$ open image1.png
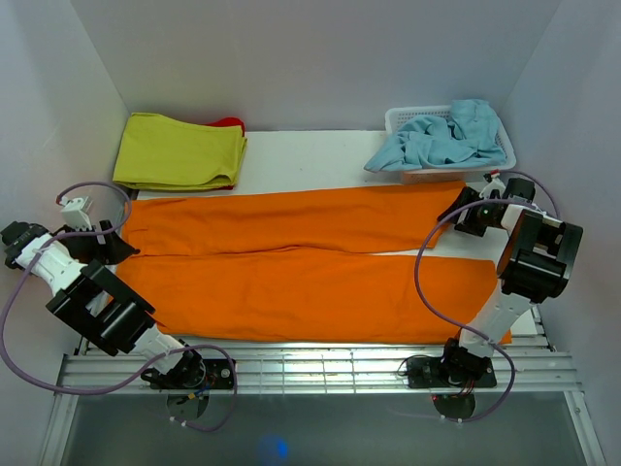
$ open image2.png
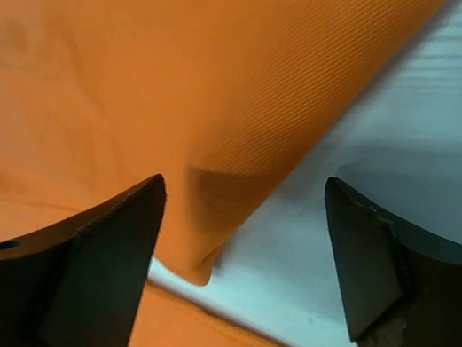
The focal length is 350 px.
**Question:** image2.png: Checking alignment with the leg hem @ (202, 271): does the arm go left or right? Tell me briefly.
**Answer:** To line up with the leg hem @ (202, 271), the gripper must shift left.

